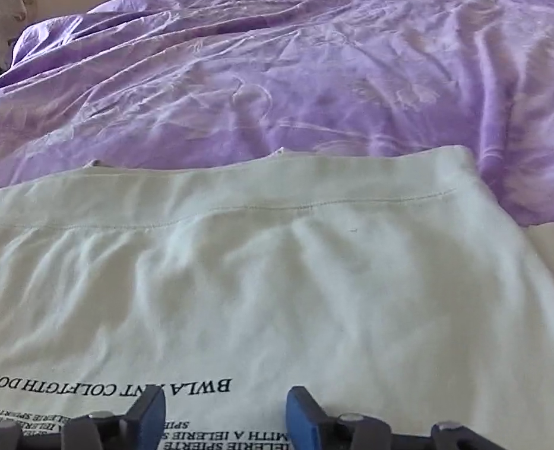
Of the point at <252, 338> and the point at <414, 116>, the one sitting further away is the point at <414, 116>.
The photo places the point at <295, 135> at a depth of 14.5 inches.
In camera coordinates, the point at <527, 418> has a depth of 5.9 inches.
The point at <414, 116> and the point at <252, 338> are 10.3 inches apart.
Of the two, the point at <250, 34> and the point at <457, 396>, the farther is the point at <250, 34>.
The estimated depth of the point at <223, 156> from the camera is 14.1 inches.
